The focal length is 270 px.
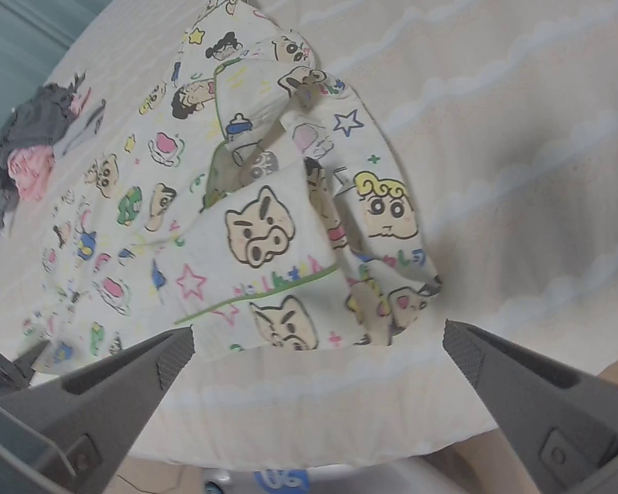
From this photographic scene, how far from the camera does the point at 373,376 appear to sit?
0.17 metres

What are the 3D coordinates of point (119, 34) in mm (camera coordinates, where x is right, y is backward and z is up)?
(-505, -456, 523)

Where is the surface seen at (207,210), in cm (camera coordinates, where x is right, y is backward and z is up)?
(-6.9, -17.3, 2.3)

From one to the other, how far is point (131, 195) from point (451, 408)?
363 millimetres

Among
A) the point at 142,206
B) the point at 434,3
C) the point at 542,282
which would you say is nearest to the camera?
the point at 542,282

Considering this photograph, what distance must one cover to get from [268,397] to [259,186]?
0.509 ft

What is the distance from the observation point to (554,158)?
0.12m

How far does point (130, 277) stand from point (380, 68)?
0.977ft

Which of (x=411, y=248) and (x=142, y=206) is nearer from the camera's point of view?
(x=411, y=248)

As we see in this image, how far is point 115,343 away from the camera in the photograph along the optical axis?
0.24 metres

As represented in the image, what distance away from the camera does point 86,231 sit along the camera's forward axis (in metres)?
0.30

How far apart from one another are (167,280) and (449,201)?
0.21 metres

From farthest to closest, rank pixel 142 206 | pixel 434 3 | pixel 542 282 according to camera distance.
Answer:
pixel 142 206
pixel 434 3
pixel 542 282

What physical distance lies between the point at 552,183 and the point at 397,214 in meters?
0.10

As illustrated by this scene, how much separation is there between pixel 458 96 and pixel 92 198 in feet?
1.44

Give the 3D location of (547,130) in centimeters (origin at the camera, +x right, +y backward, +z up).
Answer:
(15.8, -12.6, 6.9)

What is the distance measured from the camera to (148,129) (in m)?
0.27

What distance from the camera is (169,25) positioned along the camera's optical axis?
0.34 meters

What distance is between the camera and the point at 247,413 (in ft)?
0.65

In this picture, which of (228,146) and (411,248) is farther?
(228,146)

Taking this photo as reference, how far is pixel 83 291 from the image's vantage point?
284 millimetres

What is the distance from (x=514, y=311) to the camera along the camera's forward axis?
0.14 meters

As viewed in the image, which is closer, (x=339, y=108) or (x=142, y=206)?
(x=339, y=108)
